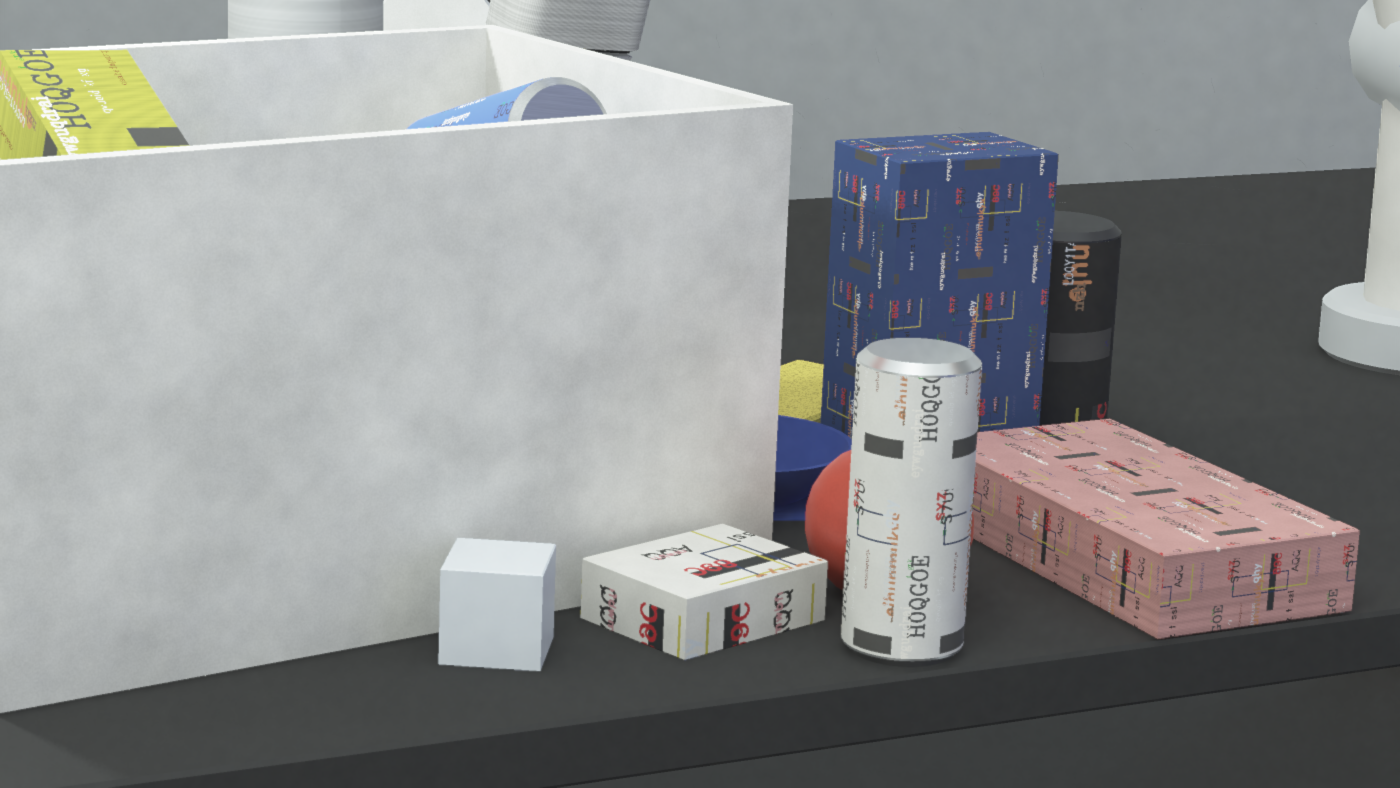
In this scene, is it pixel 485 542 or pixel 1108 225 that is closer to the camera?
pixel 485 542

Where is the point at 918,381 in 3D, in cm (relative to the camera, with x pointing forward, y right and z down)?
(125.1, 9.1, -0.5)

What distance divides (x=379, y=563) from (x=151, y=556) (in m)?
0.107

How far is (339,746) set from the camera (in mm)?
1174

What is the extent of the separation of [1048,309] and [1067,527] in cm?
23.0

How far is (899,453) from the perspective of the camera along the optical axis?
1.260 meters

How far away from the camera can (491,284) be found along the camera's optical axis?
127.7cm

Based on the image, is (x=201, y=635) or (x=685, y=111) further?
(x=685, y=111)

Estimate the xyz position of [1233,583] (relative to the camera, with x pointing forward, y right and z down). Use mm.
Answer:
(1344, 238, 85)

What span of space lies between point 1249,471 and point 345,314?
0.575 meters

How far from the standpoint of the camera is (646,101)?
1.427m

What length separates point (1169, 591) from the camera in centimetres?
132.8

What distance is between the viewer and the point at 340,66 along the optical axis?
4.909 feet

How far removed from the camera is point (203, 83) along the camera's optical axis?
1.455 meters

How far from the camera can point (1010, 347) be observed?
60.40 inches

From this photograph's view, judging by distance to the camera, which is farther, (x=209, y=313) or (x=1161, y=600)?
(x=1161, y=600)

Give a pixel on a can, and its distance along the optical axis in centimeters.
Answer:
(910,501), 126.5 centimeters

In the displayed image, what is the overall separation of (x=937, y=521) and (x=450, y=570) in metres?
0.206
